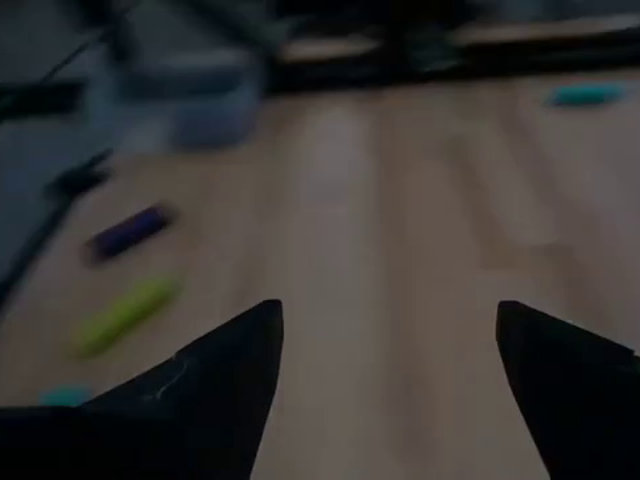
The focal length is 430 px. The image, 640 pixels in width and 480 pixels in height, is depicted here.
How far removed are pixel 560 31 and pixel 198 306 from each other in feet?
2.19

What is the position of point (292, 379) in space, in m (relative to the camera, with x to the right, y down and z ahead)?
(-0.018, 0.095, 0.296)

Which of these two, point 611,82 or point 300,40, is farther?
point 300,40

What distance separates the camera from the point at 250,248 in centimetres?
39.1

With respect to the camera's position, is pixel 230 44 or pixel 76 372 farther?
pixel 230 44

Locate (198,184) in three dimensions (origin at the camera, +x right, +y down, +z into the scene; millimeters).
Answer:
(-129, -59, 472)

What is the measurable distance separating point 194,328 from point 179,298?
1.42 inches

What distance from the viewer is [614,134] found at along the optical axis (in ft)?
1.45

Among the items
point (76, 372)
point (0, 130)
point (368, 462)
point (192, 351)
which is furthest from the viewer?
point (0, 130)

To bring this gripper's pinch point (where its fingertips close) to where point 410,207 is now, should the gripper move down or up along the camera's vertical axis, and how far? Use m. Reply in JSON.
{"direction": "up", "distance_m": 0.050}

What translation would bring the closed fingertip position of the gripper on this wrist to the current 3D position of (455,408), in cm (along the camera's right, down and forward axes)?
(6.7, 8.7, 15.7)

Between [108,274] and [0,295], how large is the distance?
91 millimetres

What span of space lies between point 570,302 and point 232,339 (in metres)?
0.30

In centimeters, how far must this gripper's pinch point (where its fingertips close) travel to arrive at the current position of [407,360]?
20.0

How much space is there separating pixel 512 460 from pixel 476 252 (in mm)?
163

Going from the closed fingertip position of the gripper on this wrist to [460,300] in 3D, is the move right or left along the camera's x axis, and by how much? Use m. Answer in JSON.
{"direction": "right", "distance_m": 0.088}

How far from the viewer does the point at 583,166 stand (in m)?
0.41

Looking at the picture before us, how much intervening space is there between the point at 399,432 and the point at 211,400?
22.5cm

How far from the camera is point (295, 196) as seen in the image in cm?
43.5

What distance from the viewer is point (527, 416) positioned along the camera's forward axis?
8.9 centimetres

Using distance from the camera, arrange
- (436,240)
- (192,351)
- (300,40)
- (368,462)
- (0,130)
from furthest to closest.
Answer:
(300,40) > (0,130) > (436,240) > (368,462) > (192,351)

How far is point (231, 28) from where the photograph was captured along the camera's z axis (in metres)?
0.55

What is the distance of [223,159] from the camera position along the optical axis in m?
0.50

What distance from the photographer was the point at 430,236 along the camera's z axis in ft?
1.22

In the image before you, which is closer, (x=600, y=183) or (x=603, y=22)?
(x=600, y=183)

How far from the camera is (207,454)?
0.07 metres

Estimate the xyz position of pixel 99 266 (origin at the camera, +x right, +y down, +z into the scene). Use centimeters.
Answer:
(-19.7, 2.3, 40.2)
